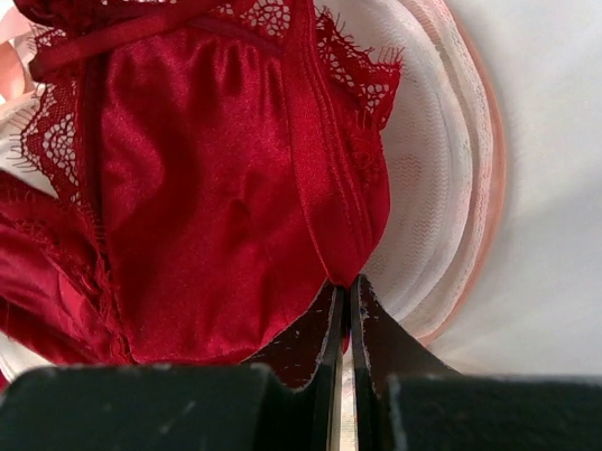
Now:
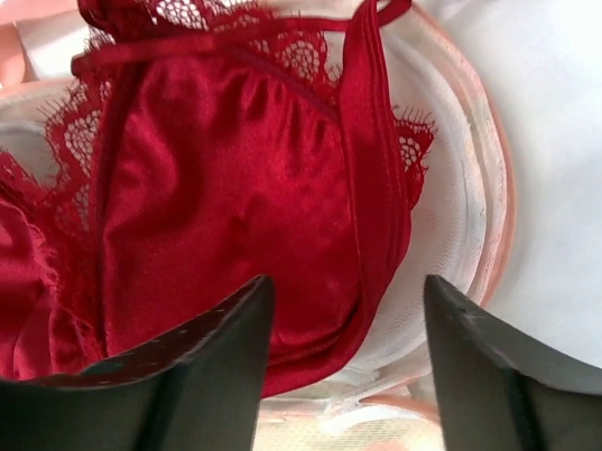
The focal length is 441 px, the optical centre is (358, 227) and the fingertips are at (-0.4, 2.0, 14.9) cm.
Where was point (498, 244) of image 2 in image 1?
[489, 178]
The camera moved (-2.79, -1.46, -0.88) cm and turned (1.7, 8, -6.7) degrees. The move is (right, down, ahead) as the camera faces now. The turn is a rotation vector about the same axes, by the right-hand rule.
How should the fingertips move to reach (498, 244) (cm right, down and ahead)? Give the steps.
In image 1: (489, 178)
Lens distortion: small
Without the rotation = (489, 178) rotated by (-1.7, -8, 6.7) degrees = (428, 204)
Parallax in x = 428 - 498 = -70 px
Pixels from centre = 428 - 358 = 70 px
Depth = (focal length * move right - pixels from centre * move ahead) / parallax = (441 * (-2.79) - 70 * (-0.88)) / (-70) = (-1230.39 - (-61.6)) / (-70) = -1168.79 / (-70) = 16.7 cm
Right of the camera = (x - centre x) * depth / focal length = (498 - 358) * 16.7 / 441 = 5.3 cm
Down from the camera = (y - centre y) * depth / focal length = (244 - 227) * 16.7 / 441 = 0.6 cm
From the fingertips = (right, down, depth) - fingertips = (5.3, 0.6, 16.7) - (-0.4, 2.0, 14.9) = (5.7, -1.4, 1.8) cm
Would closing now pinch that exact spot? no
